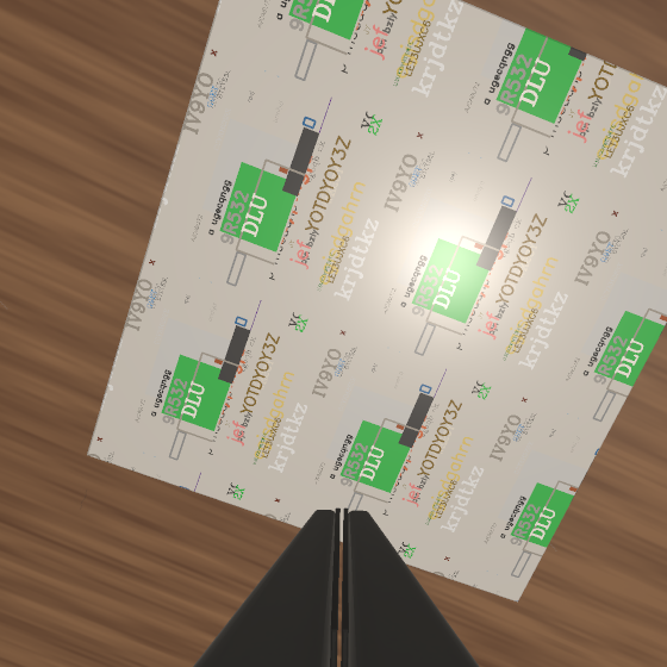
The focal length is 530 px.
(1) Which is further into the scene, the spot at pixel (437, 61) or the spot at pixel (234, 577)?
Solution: The spot at pixel (234, 577).
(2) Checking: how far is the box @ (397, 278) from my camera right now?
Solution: 8.1 inches.
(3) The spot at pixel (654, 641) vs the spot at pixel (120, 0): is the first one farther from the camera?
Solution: Yes.
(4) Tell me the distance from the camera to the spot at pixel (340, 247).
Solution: 8.0 inches.
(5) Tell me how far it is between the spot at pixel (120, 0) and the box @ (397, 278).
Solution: 6.0 inches.
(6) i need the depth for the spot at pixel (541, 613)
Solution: 10.5 inches.
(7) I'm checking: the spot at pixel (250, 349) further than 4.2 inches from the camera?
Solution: Yes.
